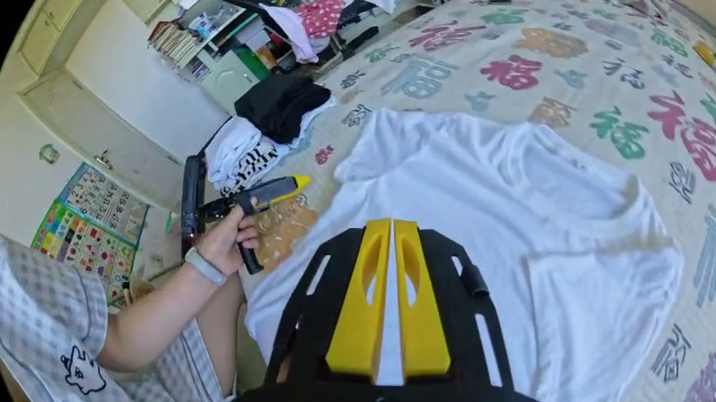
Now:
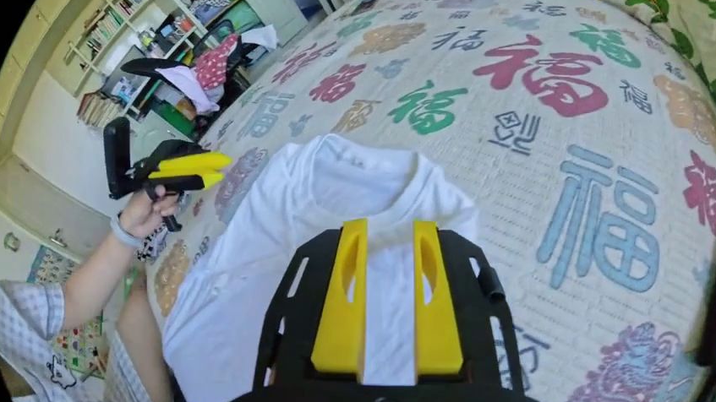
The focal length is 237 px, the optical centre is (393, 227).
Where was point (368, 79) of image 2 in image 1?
[550, 80]
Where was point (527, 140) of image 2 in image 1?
[689, 191]
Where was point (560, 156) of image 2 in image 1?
[704, 210]
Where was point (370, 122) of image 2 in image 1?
[573, 127]
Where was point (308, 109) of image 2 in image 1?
[484, 87]
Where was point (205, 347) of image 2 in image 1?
hidden
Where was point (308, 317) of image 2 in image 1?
on the gripper
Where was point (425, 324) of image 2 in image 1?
moved
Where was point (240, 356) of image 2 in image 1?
hidden
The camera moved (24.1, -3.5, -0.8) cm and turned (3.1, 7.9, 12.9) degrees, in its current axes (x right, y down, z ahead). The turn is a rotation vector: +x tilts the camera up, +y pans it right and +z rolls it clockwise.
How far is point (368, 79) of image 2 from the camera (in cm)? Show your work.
In image 1: (550, 80)
Lens distortion: too large to triangulate
Depth by eye ≈ 41.3 cm
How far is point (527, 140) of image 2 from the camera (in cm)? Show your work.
In image 1: (689, 191)
Lens distortion: too large to triangulate
Depth by eye ≈ 24.9 cm
